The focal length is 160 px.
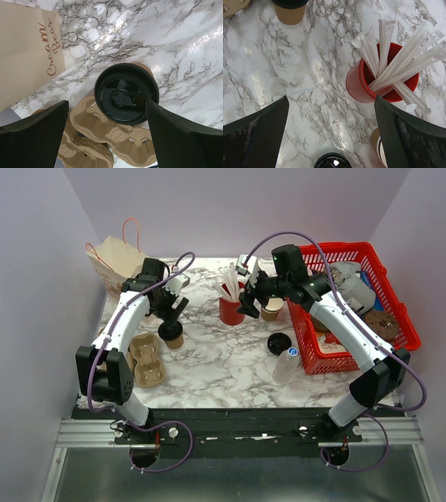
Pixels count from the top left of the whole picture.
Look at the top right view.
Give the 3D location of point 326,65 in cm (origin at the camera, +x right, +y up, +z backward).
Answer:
(-2.2, 4.8, -42.6)

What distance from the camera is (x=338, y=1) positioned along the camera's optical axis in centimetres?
45.4

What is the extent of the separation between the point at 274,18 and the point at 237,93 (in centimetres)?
21.0

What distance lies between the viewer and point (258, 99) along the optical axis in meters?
0.399

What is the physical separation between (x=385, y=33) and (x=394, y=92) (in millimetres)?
130

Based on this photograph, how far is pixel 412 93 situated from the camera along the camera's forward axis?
0.264 m

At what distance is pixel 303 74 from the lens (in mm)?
417

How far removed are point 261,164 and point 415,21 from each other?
523mm

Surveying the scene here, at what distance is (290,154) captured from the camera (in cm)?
39.0

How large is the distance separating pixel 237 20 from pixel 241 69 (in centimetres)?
12.9

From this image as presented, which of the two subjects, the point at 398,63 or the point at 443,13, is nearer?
the point at 398,63

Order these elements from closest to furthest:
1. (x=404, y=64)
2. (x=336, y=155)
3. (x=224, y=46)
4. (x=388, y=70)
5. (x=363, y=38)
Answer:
(x=363, y=38)
(x=404, y=64)
(x=388, y=70)
(x=336, y=155)
(x=224, y=46)

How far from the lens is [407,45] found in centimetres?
25.5

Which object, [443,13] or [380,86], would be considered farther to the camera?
[443,13]

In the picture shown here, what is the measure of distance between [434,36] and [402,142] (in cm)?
21.9

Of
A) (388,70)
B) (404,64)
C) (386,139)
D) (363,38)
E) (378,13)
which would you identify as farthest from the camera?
(378,13)

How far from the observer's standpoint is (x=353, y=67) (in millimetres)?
374

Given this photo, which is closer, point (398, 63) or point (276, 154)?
point (276, 154)

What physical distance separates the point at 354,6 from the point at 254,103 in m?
0.366

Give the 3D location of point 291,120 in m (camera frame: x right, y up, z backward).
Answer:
(-0.103, -0.088, -0.401)

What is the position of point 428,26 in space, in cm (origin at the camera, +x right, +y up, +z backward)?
(13.6, 8.2, -22.8)

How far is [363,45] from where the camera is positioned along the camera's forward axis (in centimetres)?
22.4

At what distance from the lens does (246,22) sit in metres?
0.419
